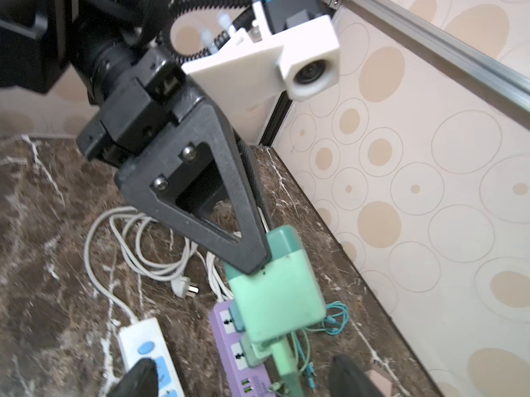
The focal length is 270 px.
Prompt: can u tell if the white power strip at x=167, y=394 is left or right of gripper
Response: Left.

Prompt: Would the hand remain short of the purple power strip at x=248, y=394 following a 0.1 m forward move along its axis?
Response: Yes.

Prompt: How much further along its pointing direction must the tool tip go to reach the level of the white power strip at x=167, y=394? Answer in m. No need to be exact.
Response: 0.14 m.

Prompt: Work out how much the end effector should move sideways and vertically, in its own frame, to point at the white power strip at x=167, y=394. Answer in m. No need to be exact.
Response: 0.09 m to the left, 0.25 m down.

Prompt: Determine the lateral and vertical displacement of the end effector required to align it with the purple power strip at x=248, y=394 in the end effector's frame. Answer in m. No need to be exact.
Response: 0.01 m to the right, 0.28 m down.

